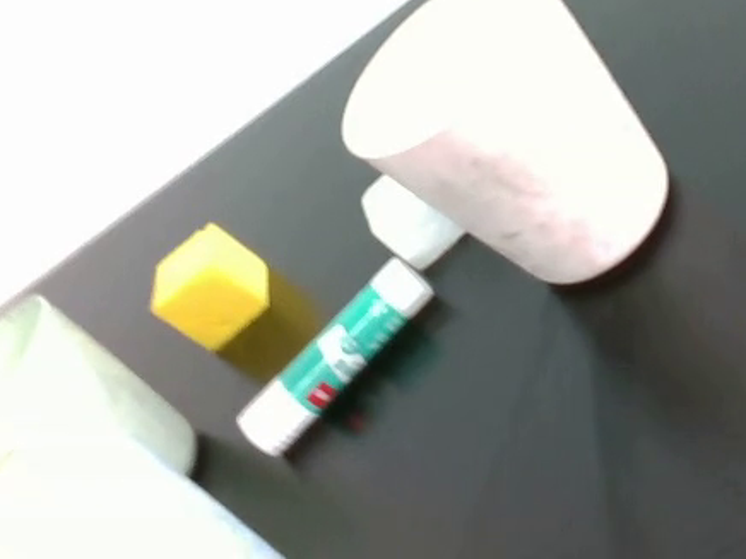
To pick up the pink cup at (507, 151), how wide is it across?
6.0 cm
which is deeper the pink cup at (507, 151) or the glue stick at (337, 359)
That would be the glue stick.
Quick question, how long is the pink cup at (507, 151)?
around 9.6 cm
